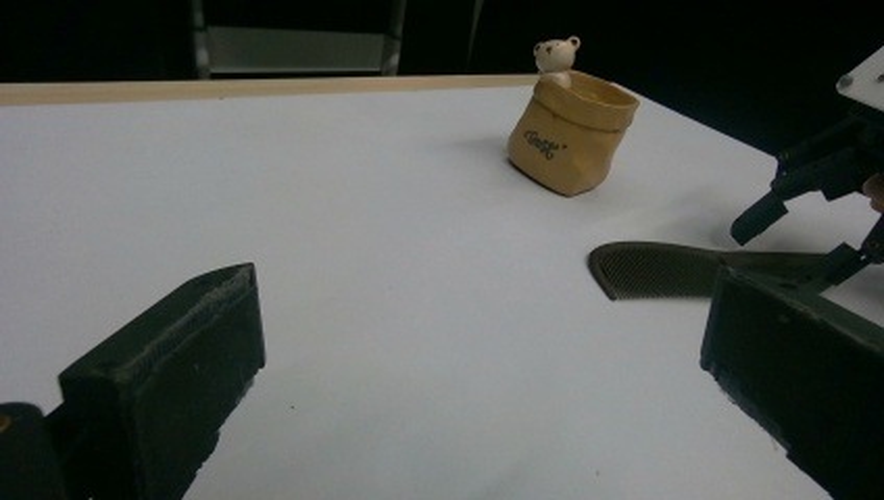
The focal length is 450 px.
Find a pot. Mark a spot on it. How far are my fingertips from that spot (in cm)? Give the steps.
Where the fingertips would meet: at (480, 279), depth ~ 11.4 cm
Pot: at (572, 134), depth ~ 33.2 cm
Ahead = object depth - fingertip depth = 33.2 - 11.4 = 21.8 cm
Right of the fingertips ~ 8.6 cm
Down from the fingertips ~ -9.2 cm
Straight-line distance = sqrt(ahead**2 + right**2 + down**2) = sqrt(21.8**2 + 8.6**2 + (-9.2)**2) = 25.2 cm
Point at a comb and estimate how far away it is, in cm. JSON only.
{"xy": [666, 271], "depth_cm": 30.4}
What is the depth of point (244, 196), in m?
0.273
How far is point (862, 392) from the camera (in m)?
0.062
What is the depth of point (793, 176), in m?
0.315
